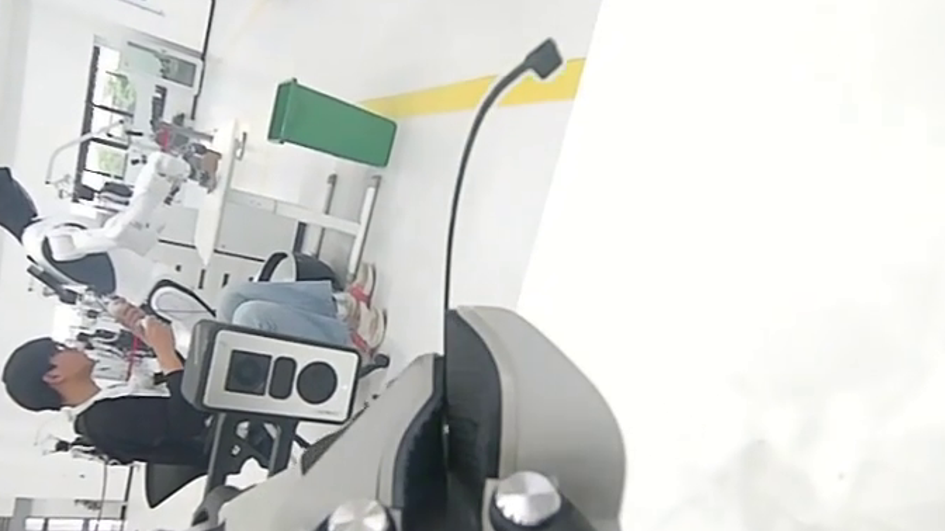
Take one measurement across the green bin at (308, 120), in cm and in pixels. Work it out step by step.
Real span ~ 47.5 cm
Edge pixels: (273, 108), (393, 138)
Apparent span = sqrt((393 - 273)**2 + (138 - 108)**2) = 124 px
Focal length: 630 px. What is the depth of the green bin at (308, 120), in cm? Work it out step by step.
Distance = focal length * real span / apparent span = 630 * 47.5 / 124 = 241.3 cm
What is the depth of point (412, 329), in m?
2.098
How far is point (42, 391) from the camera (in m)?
2.116
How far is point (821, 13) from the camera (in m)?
0.267
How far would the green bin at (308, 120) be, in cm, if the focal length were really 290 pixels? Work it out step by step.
Distance = focal length * real span / apparent span = 290 * 47.5 / 124 = 111.1 cm
